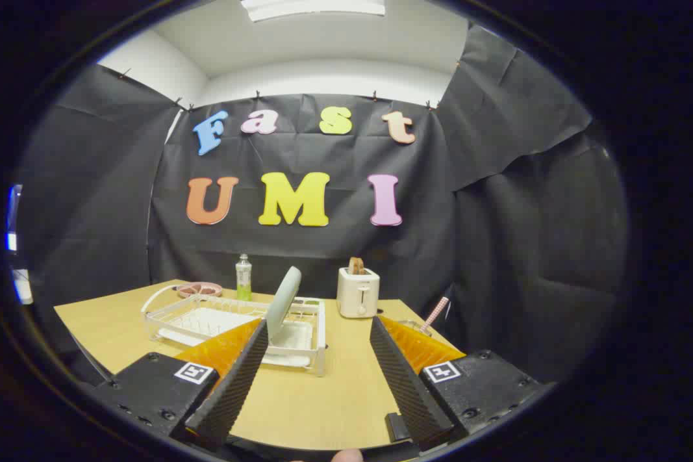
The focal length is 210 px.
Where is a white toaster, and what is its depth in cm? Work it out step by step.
Position in the image: (356, 297)
Edges: (337, 291), (378, 294)
Span in pixels = √((378 - 337)² + (294 - 291)²) = 41 px
Real span ≈ 13.3 cm
Distance = focal length × real span / span in pixels = 210 × 13.3 / 41 = 68.1 cm
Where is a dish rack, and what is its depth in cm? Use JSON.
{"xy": [203, 316], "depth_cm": 49.9}
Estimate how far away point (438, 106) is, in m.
0.96
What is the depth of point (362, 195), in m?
1.01
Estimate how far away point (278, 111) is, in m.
1.03
